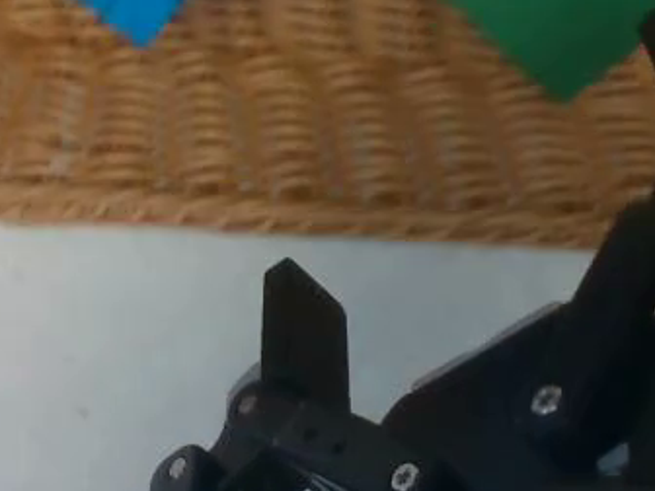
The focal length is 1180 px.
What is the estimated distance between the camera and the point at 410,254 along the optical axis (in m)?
0.413

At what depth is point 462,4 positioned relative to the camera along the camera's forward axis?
28.2 centimetres

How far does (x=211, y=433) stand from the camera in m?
0.473

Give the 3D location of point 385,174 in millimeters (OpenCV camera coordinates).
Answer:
(16, -20, 330)

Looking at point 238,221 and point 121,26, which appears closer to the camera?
point 121,26

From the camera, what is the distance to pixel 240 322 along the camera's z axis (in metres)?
0.436

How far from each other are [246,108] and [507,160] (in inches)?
2.99

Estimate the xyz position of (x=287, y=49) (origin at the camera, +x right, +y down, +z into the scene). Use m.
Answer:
(-0.012, -0.057, 0.353)

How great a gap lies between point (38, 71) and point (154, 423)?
171 millimetres

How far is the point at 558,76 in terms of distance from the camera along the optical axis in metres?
0.291

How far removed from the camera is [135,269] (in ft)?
1.389

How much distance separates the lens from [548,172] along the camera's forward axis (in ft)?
1.091

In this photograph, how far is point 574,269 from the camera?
41.4cm

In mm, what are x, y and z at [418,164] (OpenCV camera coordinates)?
(25, -22, 333)

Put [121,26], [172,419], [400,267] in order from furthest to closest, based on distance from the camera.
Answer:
[172,419] → [400,267] → [121,26]

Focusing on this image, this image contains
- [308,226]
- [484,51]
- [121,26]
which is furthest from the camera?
[484,51]

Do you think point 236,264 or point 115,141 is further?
point 236,264

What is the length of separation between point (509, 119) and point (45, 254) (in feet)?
0.576

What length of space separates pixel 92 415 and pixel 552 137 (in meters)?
0.227

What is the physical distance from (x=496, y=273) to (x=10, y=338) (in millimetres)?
183

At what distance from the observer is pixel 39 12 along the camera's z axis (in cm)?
35.3

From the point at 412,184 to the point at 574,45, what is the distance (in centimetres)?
6.2

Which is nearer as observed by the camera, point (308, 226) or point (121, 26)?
point (121, 26)
